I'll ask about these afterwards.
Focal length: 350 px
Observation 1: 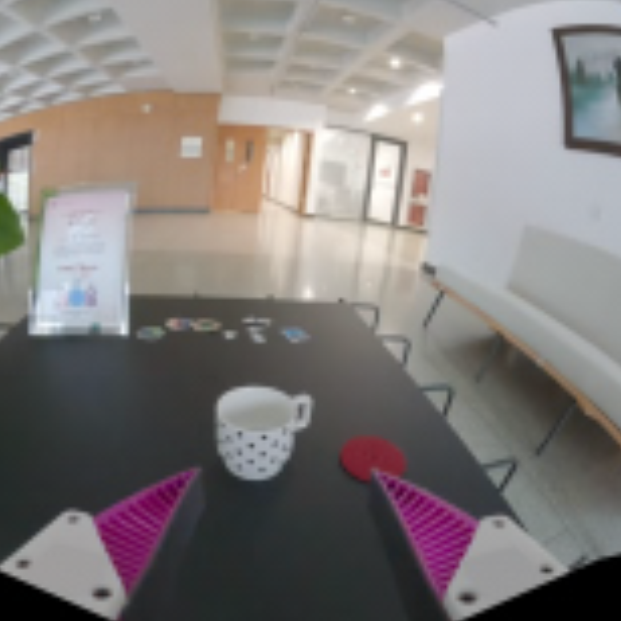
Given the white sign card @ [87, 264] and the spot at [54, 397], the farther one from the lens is the white sign card @ [87, 264].
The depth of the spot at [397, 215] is 840.1 centimeters.
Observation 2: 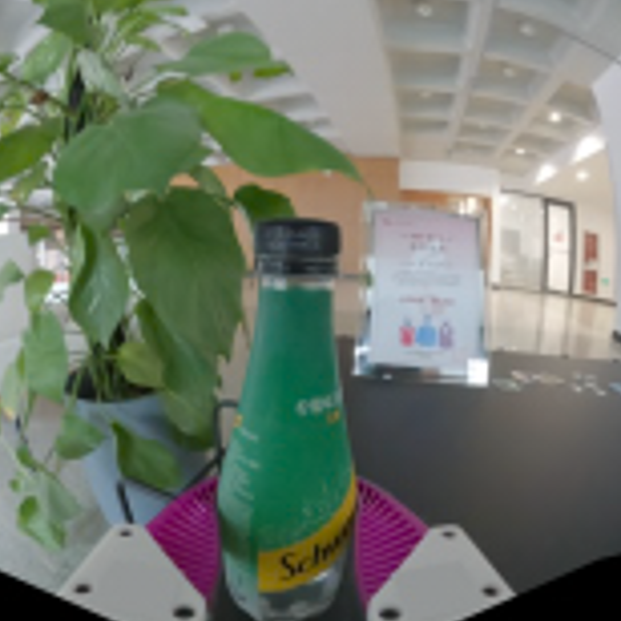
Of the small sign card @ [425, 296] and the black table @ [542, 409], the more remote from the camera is the small sign card.
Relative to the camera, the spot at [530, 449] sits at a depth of 34.9 centimeters.
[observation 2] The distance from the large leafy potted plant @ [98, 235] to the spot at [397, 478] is 46.1 centimeters.
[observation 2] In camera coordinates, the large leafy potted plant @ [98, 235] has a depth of 39.9 centimeters.
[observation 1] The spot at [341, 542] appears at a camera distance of 30.2 centimeters.
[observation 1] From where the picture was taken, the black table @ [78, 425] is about 39.0 centimeters away.
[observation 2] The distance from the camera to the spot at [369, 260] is 65.6 centimeters.
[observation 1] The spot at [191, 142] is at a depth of 666.3 centimeters.
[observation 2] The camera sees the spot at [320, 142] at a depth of 42.0 centimeters.
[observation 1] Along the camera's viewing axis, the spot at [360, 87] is 586.9 centimeters out.
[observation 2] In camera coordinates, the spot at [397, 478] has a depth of 31.6 centimeters.
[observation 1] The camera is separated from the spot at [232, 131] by 690.7 centimeters.
